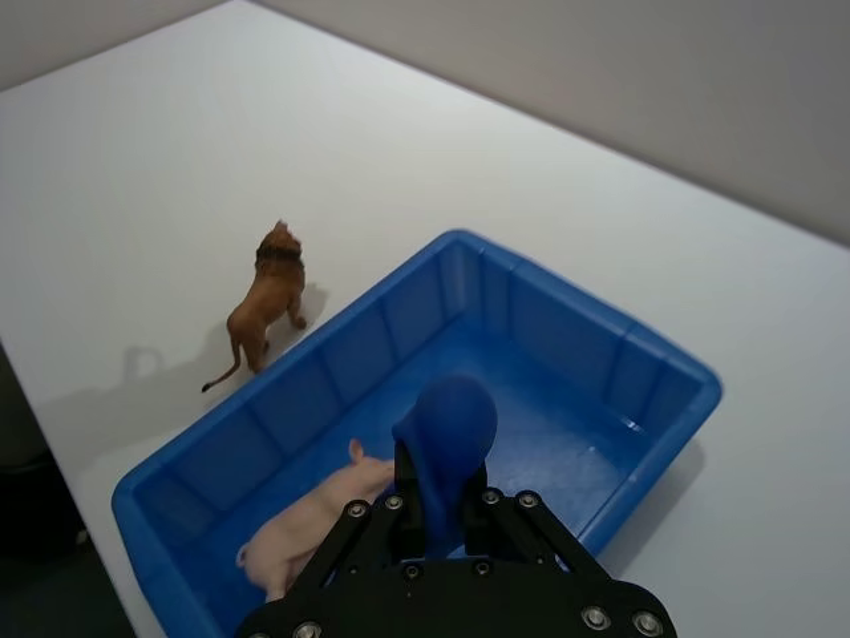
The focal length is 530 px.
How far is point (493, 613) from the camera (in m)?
0.100
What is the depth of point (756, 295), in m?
0.366
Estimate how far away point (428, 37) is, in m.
0.598
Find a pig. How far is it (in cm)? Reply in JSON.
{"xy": [282, 548], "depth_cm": 25.5}
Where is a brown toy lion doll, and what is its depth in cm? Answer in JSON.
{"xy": [275, 291], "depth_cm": 35.5}
